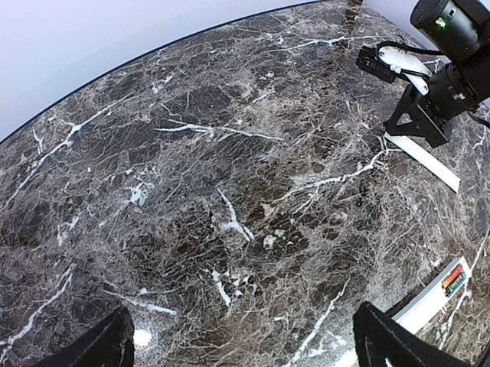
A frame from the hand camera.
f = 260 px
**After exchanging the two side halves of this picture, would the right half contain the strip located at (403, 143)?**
no

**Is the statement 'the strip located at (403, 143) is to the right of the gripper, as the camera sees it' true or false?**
true

